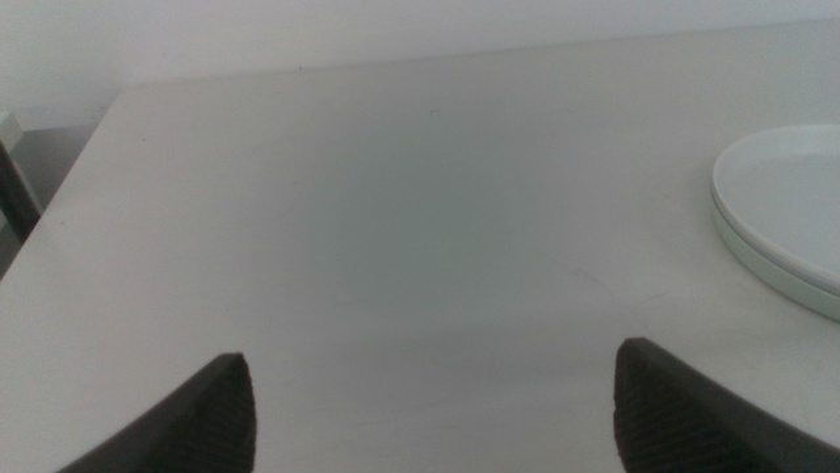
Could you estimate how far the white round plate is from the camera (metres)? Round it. about 0.39 m
